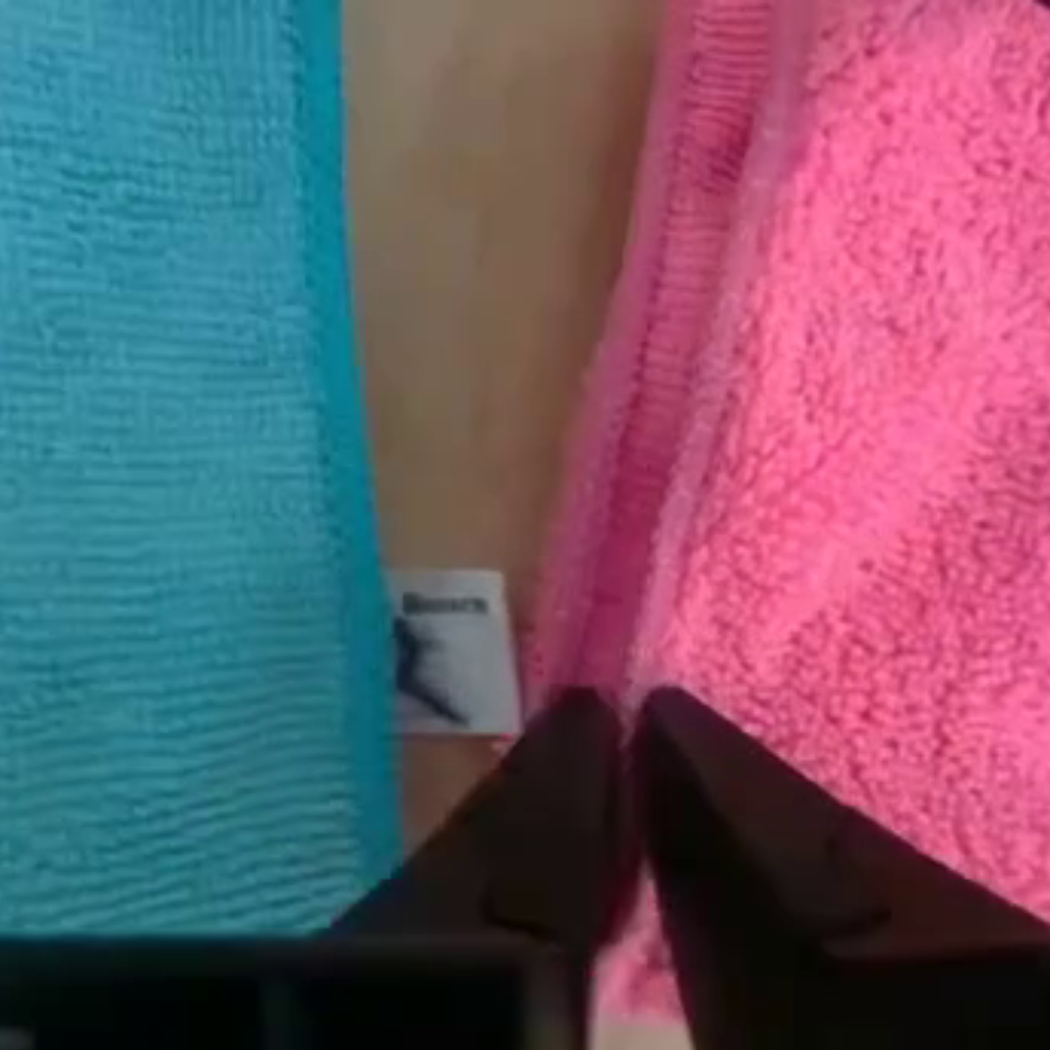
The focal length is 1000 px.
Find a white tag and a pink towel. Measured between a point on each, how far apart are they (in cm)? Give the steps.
White tag: pixel (459, 697), depth ≈ 12.2 cm
Pink towel: pixel (911, 401), depth ≈ 13.9 cm
Difference in the image plane ≈ 7.3 cm
Depth difference = 13.9 - 12.2 = 1.7 cm
Straight-line distance = √(difference in the image plane² + depth difference²) = √(7.3² + 1.7²) = 7.5 cm
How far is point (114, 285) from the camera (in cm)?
10.4
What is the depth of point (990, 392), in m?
0.146
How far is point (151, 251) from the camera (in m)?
0.106
